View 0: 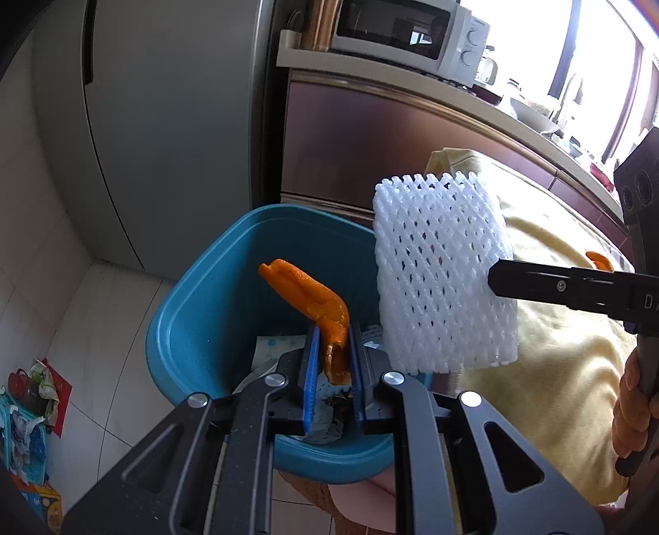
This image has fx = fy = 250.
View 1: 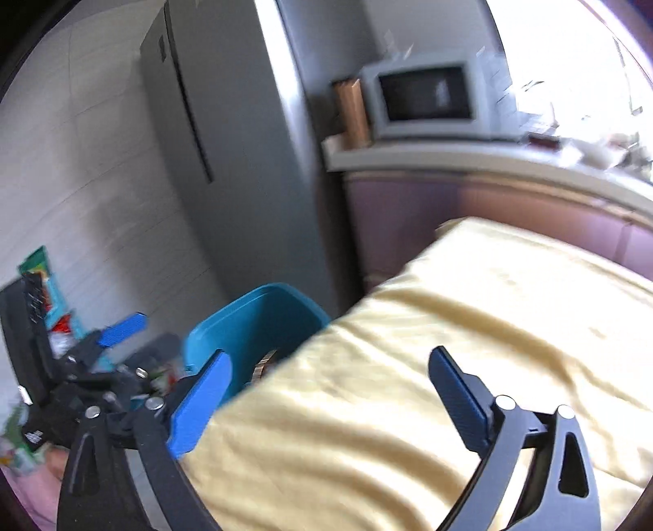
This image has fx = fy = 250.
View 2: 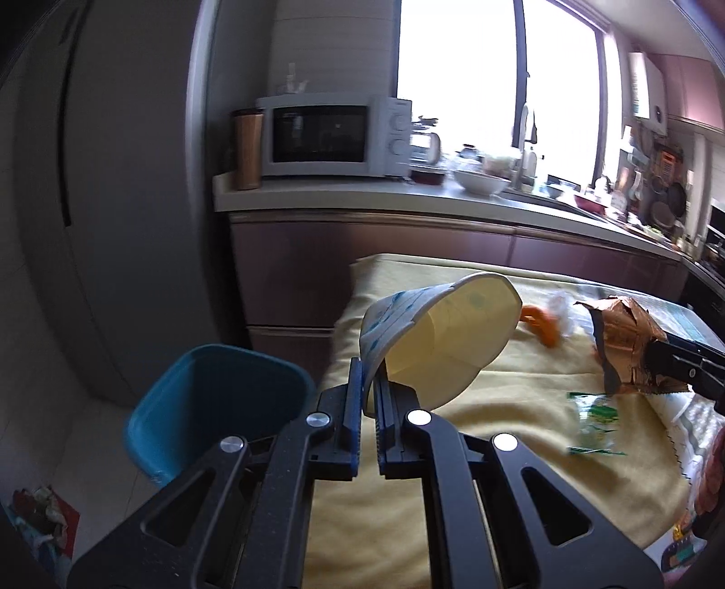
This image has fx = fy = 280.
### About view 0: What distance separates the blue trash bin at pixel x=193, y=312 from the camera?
0.18 meters

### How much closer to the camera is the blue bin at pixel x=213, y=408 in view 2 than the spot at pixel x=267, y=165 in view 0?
0.22 meters

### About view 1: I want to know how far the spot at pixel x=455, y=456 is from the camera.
0.11 meters

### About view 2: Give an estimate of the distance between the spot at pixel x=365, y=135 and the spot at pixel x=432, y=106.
0.65 meters

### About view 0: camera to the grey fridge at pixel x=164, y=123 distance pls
0.39 meters

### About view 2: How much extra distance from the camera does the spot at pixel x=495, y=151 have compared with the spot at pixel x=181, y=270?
0.45 meters

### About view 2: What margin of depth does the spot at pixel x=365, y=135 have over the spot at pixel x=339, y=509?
0.53 meters

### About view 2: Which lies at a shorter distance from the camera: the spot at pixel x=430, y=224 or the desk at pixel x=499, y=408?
the desk at pixel x=499, y=408

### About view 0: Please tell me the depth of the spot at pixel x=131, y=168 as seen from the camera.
0.47 meters

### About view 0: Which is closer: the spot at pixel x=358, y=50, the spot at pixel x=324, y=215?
the spot at pixel x=324, y=215

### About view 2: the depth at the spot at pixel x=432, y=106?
1.05 meters

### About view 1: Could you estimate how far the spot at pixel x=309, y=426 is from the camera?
0.15 meters

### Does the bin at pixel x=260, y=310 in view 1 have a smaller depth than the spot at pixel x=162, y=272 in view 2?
yes

